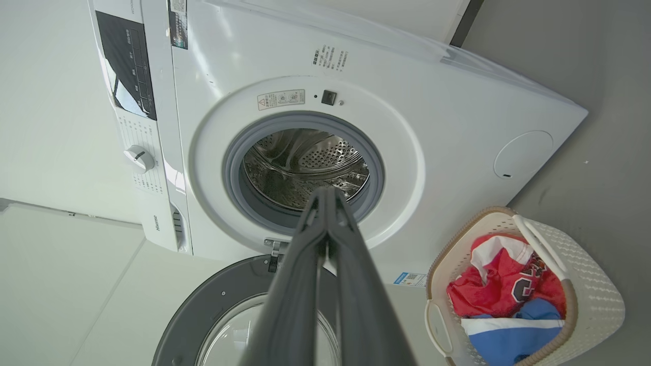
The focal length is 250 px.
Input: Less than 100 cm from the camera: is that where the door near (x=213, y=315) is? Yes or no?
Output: yes
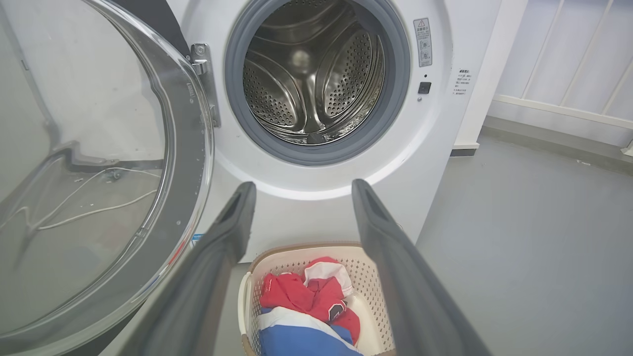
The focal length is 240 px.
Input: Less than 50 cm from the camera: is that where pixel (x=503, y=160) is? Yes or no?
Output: no
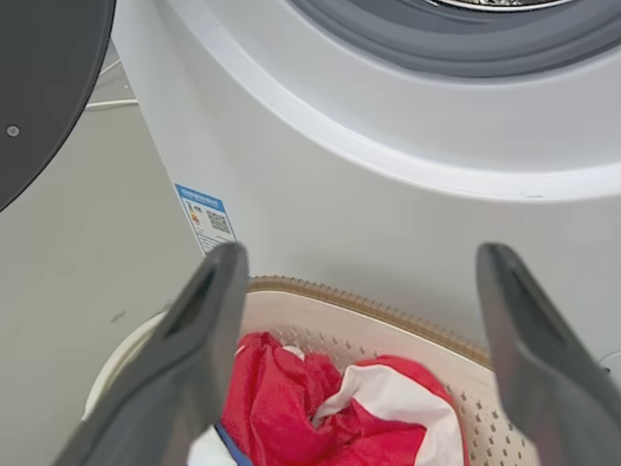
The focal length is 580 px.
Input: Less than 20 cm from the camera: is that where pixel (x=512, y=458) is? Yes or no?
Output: no
